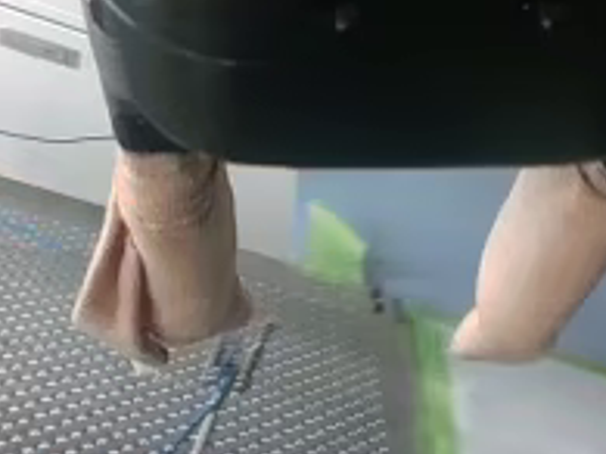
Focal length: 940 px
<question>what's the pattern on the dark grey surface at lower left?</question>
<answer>rows of small light dots</answer>
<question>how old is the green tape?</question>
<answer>can't tell from the photo</answer>
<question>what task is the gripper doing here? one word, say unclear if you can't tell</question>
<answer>unclear</answer>
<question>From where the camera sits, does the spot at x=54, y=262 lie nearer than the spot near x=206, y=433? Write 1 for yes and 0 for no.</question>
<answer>0</answer>
